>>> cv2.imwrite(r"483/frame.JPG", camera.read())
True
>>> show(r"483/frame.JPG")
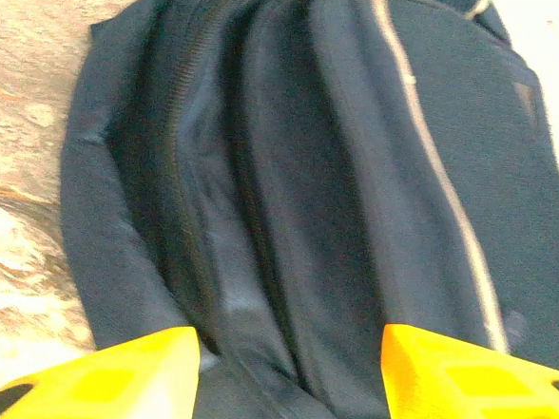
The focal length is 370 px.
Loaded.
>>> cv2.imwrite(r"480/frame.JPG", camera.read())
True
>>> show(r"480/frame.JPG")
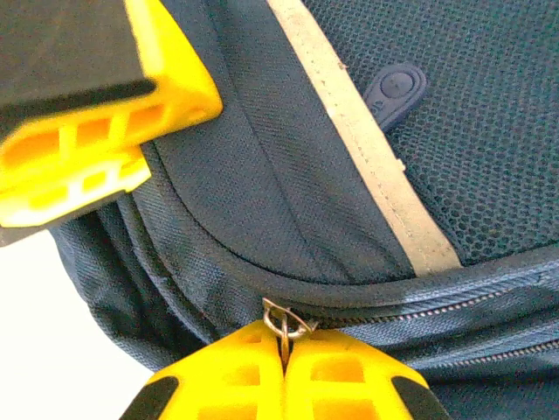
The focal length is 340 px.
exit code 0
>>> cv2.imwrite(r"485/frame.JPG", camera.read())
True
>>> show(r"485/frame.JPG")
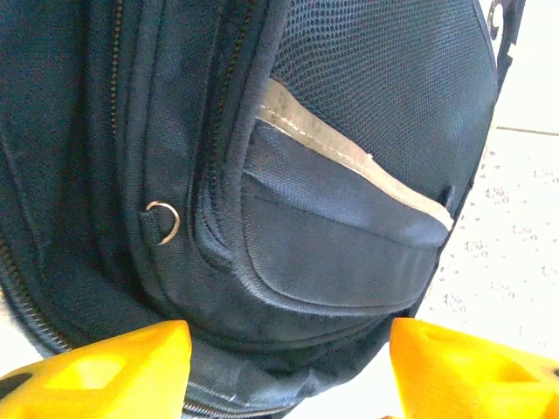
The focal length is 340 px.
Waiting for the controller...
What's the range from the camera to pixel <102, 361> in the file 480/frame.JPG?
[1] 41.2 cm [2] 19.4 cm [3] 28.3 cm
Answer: 2
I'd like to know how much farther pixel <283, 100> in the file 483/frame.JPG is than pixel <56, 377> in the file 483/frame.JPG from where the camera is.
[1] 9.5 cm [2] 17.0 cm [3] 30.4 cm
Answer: 1
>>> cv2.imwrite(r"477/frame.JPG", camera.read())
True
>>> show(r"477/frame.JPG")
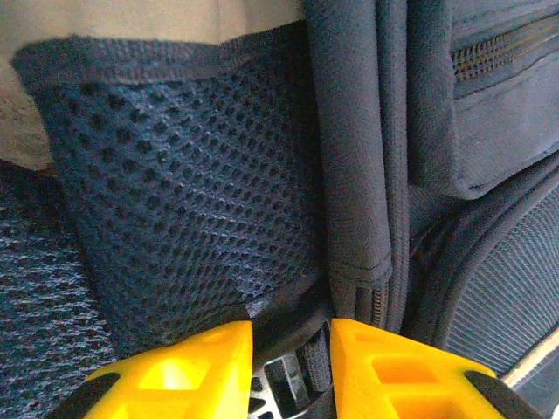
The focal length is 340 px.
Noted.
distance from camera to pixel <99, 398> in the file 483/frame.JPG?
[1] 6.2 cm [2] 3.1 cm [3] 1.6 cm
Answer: 1
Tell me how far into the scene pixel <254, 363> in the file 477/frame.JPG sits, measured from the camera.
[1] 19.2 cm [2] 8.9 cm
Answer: 2
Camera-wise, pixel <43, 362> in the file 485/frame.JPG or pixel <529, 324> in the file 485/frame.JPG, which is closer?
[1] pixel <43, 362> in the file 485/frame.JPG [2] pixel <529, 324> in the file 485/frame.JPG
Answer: 1
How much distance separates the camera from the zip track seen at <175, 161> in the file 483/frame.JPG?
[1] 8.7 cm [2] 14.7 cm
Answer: 2
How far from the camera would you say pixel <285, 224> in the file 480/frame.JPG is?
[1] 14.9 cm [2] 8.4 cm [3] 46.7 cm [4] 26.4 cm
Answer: 2
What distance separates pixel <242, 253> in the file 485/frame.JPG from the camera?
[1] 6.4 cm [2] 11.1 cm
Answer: 2
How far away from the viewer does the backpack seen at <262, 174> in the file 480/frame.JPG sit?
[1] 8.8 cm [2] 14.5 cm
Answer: 1
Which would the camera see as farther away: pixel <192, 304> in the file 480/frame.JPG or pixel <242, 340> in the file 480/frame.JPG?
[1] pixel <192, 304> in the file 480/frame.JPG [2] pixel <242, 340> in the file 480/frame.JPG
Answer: 1
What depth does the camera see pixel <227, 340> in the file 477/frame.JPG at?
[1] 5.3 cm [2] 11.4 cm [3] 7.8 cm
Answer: 3
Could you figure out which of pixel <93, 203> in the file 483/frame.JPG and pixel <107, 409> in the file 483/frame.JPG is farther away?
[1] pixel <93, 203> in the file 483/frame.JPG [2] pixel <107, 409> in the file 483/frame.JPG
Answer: 1
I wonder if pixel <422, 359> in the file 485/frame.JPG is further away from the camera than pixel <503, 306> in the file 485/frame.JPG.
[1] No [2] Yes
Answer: 1
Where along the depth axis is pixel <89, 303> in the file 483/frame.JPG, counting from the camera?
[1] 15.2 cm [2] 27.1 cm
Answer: 1
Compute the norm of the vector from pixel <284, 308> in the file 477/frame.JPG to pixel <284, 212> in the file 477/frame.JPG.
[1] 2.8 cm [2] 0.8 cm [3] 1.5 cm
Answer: 1
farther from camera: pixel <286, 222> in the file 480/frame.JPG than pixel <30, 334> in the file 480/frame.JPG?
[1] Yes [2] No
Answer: 2
